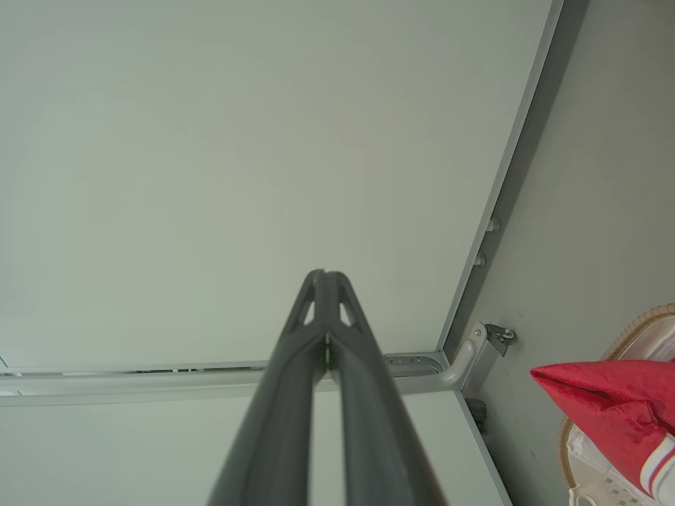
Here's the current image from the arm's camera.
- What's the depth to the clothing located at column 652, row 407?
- 0.312 meters
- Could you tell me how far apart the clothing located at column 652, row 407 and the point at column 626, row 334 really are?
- 0.075 meters
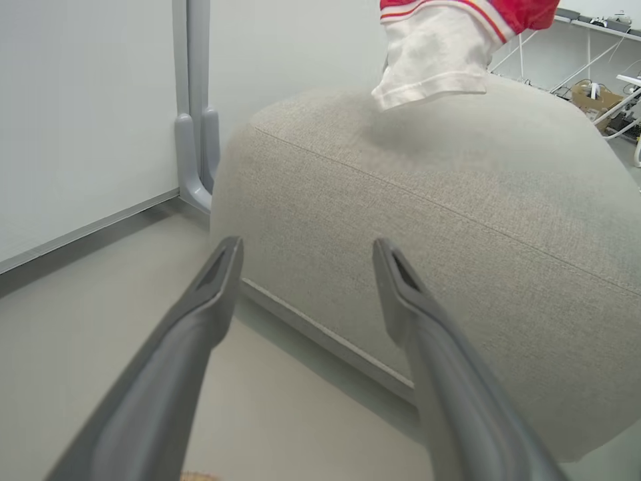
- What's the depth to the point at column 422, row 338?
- 0.076 meters
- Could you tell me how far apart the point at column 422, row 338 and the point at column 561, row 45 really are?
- 3.620 meters
